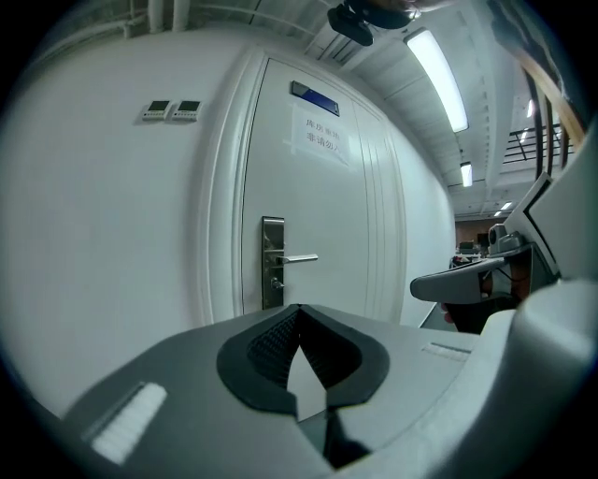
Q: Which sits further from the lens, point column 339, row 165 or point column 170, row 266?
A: point column 339, row 165
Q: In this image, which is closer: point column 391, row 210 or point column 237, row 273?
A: point column 237, row 273
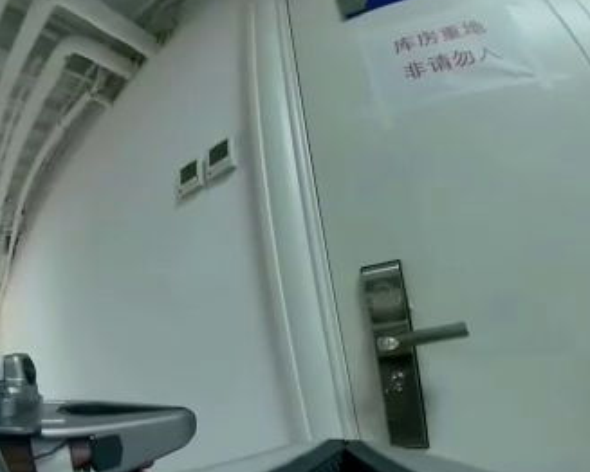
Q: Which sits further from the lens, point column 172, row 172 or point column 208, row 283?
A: point column 172, row 172
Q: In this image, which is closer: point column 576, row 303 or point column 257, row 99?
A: point column 576, row 303
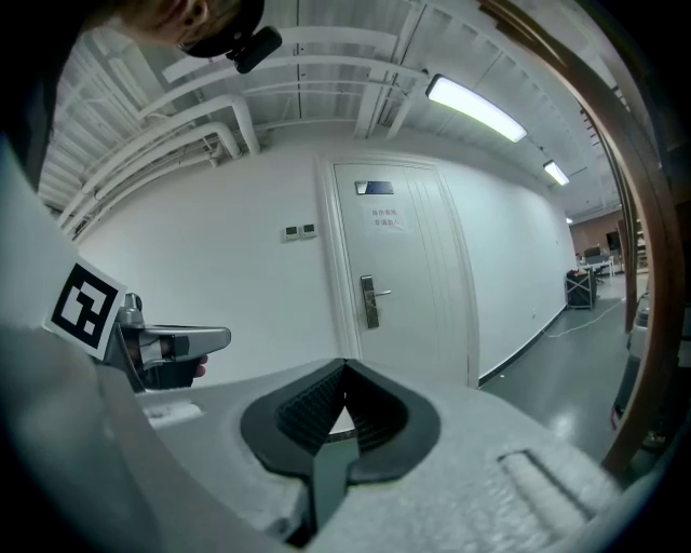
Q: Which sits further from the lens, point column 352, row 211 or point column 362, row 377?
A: point column 352, row 211
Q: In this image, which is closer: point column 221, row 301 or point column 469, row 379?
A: point column 221, row 301
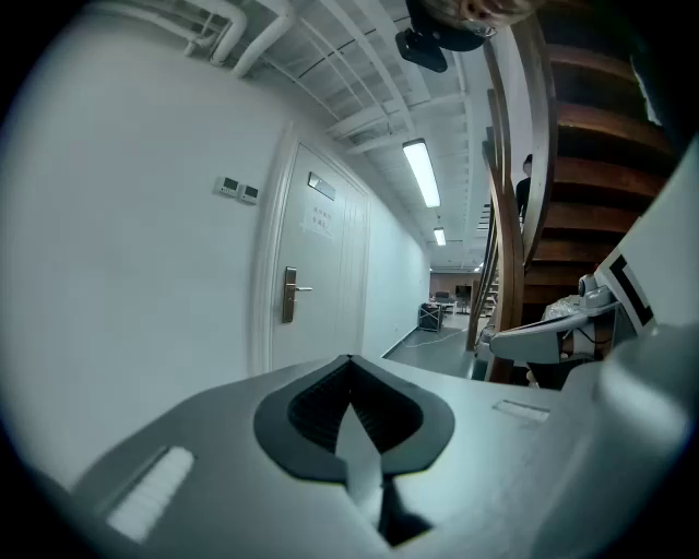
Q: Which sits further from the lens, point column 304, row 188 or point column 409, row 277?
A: point column 409, row 277
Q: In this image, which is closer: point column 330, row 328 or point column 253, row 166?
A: point column 253, row 166
